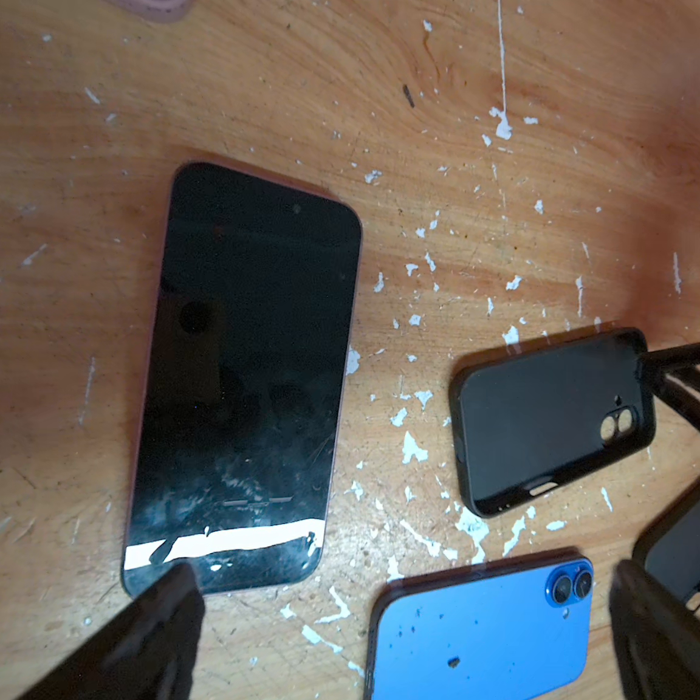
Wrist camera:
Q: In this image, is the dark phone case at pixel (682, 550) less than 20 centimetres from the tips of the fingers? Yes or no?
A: no
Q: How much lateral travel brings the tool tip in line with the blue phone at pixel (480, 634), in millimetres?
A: About 44 millimetres right, I think.
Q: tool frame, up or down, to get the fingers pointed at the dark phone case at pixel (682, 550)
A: Shift down.
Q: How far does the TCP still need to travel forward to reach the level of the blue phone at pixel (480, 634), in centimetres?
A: About 6.7 centimetres.
